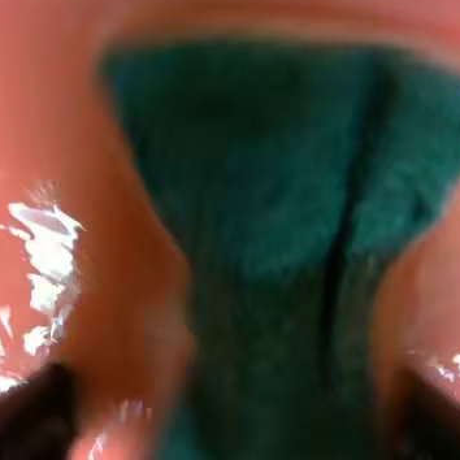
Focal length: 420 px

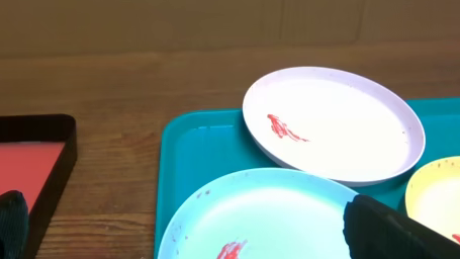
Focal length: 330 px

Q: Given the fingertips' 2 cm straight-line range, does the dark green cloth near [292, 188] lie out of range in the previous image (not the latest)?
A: yes
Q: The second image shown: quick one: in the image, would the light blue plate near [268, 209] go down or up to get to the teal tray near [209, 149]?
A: up
